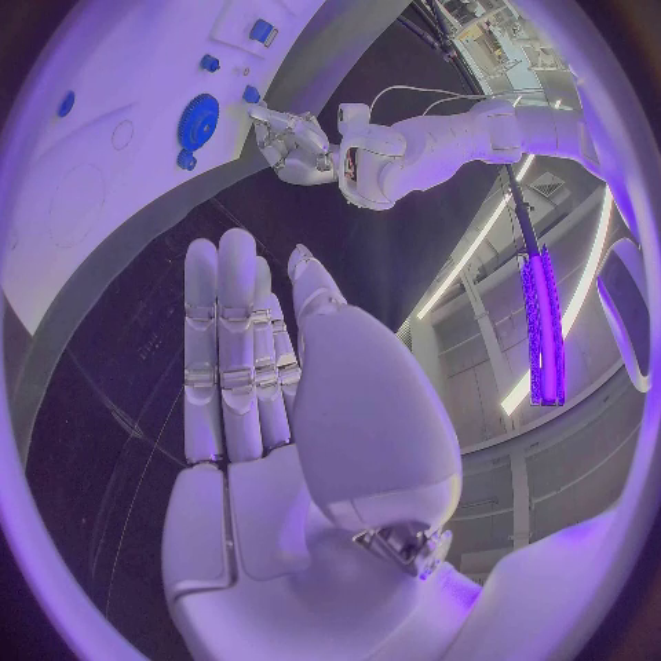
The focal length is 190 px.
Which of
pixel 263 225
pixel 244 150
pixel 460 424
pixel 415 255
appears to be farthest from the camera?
pixel 460 424

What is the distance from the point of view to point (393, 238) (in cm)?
106.8

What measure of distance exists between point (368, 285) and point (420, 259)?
407 millimetres

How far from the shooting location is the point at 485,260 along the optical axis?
7.310ft

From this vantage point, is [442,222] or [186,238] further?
[442,222]

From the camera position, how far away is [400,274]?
47.49 inches

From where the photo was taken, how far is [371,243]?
1.070 metres

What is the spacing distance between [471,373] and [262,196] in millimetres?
3017

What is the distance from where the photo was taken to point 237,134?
23.4 cm

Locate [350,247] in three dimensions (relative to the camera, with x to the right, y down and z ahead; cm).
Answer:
(15.8, -39.8, 107.1)

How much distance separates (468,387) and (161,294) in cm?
325.6

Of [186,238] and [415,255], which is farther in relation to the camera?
[415,255]

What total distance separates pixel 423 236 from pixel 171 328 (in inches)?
56.29

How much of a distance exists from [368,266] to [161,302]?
112.1 centimetres

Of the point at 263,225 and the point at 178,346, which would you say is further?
the point at 263,225

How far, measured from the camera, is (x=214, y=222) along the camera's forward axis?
2.507 feet

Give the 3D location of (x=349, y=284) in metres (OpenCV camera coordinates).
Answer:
(0.163, -0.239, 1.199)

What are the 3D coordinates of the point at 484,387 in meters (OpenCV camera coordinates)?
(2.233, 0.650, 1.981)

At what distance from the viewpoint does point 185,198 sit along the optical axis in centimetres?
22.2

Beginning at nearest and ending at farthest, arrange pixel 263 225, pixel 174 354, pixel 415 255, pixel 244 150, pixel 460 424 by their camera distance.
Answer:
pixel 244 150 < pixel 174 354 < pixel 263 225 < pixel 415 255 < pixel 460 424

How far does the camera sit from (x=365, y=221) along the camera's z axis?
0.996 metres

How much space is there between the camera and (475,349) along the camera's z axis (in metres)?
2.194

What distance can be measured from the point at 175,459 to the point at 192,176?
0.672 meters
